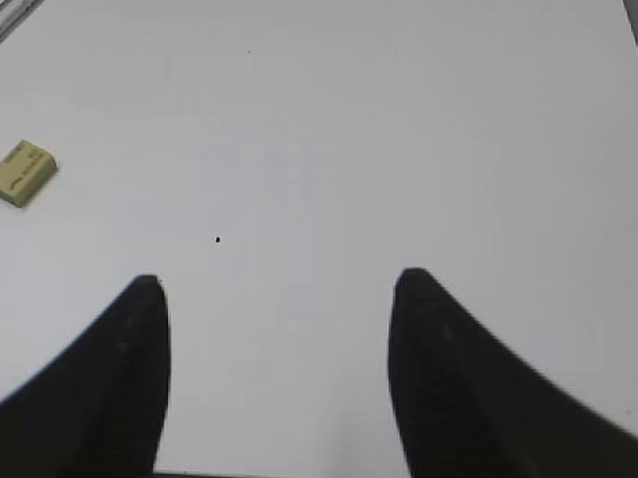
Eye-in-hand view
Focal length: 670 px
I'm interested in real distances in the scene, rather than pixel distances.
A straight line from the spot at x=230, y=250 to the spot at x=488, y=222 would be 14.6 centimetres long.
Between the spot at x=172, y=431 and the spot at x=181, y=303, the distance is 6.1 centimetres.
The additional distance from the camera to the spot at x=470, y=28, beyond the spot at x=181, y=303, is 11.8 centimetres.
The estimated depth of the spot at x=488, y=222 from the camera is 38.6 centimetres.
From the lens, the spot at x=265, y=416 is about 32.0 centimetres away.
